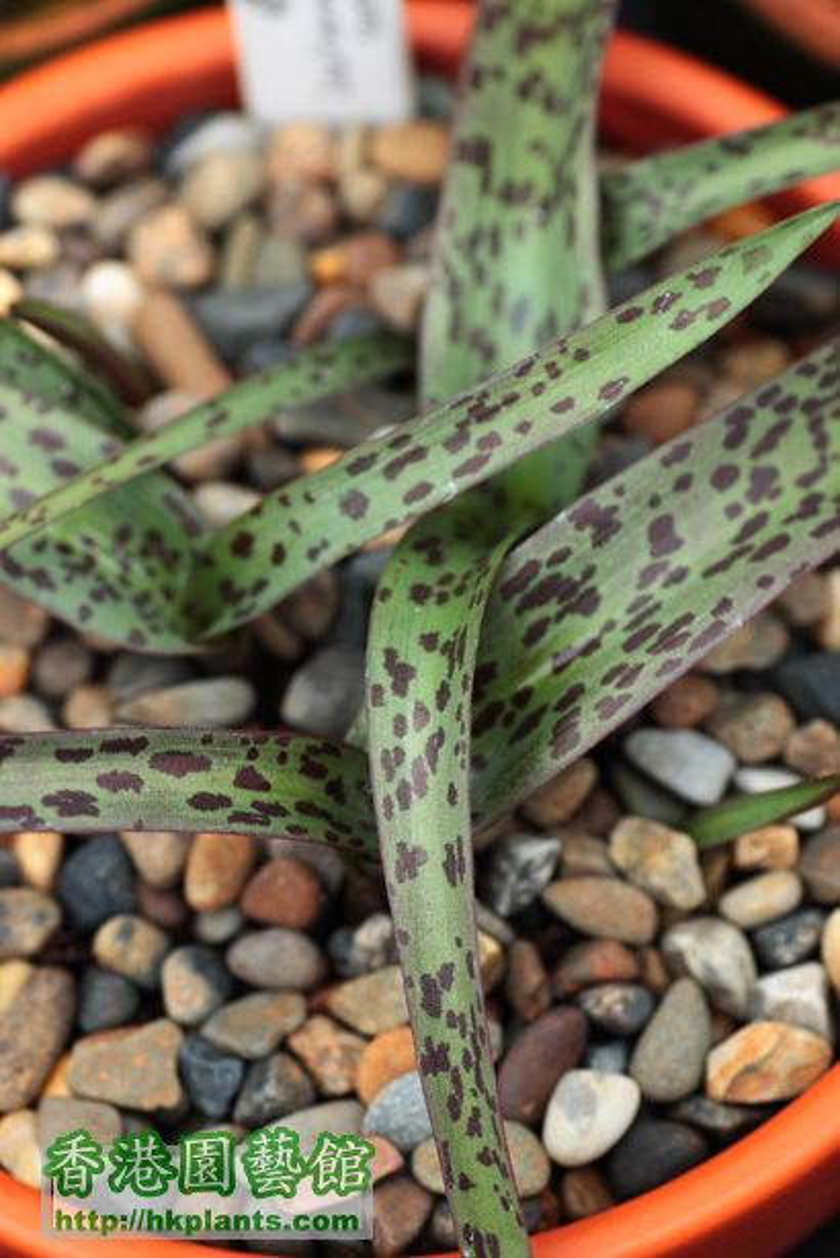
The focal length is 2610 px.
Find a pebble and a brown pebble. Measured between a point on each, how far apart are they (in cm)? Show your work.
Pebble: pixel (193, 703), depth ≈ 33.4 cm
Brown pebble: pixel (767, 1064), depth ≈ 30.9 cm
Gap across the image ≈ 8.2 cm
Depth gap = 33.4 - 30.9 = 2.5 cm
Distance = √(gap across the image² + depth gap²) = √(8.2² + 2.5²) = 8.6 cm
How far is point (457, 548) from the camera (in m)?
0.313
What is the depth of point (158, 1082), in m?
0.315
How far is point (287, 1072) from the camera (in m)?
0.314
